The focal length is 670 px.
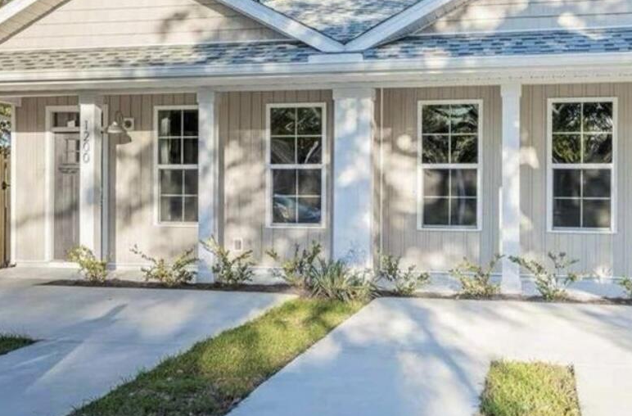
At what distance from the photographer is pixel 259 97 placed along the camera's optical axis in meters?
9.74

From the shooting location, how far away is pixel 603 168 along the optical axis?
8.46 metres

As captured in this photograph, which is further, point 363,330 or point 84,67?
point 84,67

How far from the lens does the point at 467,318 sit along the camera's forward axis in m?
6.70

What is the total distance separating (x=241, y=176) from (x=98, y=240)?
2.14m

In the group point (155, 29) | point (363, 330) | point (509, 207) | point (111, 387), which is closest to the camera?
point (111, 387)

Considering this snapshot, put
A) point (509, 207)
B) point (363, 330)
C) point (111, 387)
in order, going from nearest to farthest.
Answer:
point (111, 387) < point (363, 330) < point (509, 207)

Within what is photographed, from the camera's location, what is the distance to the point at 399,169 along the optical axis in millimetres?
9305

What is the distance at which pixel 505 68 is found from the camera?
7.35 meters

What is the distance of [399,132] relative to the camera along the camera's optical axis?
30.5 feet

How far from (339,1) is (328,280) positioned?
5.78 m

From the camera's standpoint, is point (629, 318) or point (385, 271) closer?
point (629, 318)

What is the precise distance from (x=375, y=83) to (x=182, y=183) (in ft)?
11.3

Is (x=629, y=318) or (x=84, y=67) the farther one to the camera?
(x=84, y=67)

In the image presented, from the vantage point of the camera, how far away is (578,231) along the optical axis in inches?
339

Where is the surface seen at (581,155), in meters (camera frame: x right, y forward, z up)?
(3.50, 8.56, 0.69)

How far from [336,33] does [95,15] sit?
3531mm

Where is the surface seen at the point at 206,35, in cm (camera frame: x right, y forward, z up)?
(-152, 939, 241)

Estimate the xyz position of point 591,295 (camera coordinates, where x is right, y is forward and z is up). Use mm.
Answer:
(3274, 7811, -1037)

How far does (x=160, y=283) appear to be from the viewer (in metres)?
9.20

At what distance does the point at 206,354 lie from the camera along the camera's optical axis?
5463mm

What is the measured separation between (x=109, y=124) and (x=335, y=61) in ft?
12.8

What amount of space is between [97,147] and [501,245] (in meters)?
5.70
